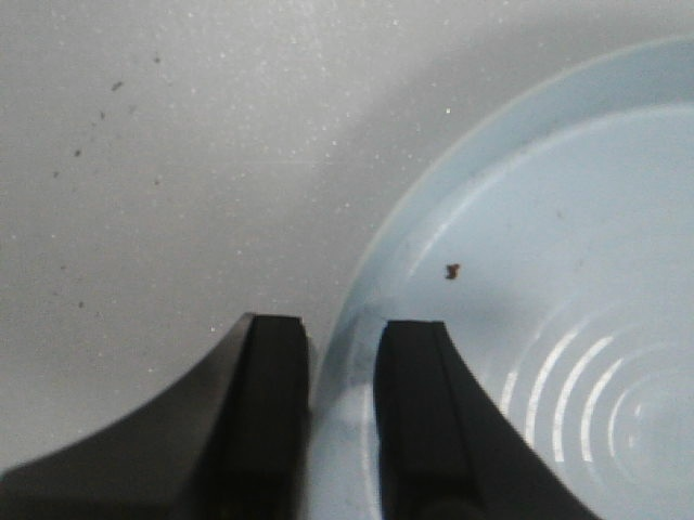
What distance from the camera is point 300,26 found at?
128 millimetres

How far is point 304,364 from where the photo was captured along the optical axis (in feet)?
0.329

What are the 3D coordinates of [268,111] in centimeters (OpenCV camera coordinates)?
(-1.9, -3.0, 12.9)

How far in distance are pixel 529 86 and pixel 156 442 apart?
4.36 inches

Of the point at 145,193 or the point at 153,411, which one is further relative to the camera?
the point at 145,193

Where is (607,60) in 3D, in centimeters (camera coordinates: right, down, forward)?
(6.0, -4.1, 12.4)

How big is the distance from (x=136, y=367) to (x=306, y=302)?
0.144 feet

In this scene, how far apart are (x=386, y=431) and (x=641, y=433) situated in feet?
0.258

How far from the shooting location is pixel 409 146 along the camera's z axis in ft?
0.426

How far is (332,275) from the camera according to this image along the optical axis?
13.0cm

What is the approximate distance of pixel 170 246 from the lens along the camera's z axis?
130 mm

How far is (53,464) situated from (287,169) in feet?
0.270

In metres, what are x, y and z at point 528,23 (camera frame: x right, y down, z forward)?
(0.044, -0.051, 0.130)

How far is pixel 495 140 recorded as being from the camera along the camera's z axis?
0.127 metres

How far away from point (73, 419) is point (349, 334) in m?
0.070

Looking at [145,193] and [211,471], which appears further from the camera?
[145,193]

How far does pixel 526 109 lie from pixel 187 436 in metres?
0.102

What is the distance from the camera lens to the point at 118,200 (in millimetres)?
129

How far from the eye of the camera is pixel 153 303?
130 mm

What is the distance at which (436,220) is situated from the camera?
0.420ft
